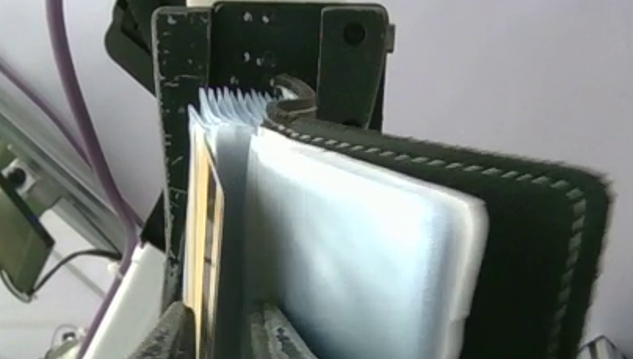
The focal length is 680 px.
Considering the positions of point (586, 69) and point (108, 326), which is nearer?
point (108, 326)

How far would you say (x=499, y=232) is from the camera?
104 mm

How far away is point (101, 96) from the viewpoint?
731mm

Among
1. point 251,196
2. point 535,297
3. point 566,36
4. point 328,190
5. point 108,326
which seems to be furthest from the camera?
point 566,36

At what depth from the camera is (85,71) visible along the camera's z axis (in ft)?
2.371

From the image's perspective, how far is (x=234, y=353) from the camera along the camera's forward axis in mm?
153

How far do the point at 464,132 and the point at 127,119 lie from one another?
1.164 feet

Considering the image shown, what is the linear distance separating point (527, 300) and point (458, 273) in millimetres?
10

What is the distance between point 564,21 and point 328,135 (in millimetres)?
542

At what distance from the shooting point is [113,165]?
0.762m

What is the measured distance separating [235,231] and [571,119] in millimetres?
565

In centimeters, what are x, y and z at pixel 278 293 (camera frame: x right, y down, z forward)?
(-0.8, 2.4, 14.2)

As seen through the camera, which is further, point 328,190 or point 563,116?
point 563,116

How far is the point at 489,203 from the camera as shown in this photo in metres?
0.105

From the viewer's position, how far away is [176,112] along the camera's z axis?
22.8 centimetres

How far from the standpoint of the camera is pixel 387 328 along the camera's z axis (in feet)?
0.377

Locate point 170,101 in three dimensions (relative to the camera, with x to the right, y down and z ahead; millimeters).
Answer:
(-50, -26, 229)

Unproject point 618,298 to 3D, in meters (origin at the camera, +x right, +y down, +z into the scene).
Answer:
(0.303, 0.122, 0.714)

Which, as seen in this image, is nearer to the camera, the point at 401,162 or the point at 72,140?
the point at 401,162

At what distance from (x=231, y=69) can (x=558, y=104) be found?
0.478 m

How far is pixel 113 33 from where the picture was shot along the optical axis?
0.333 meters

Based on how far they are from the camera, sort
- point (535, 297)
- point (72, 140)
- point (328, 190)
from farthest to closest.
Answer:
1. point (72, 140)
2. point (328, 190)
3. point (535, 297)

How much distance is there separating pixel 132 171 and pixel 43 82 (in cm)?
14.1
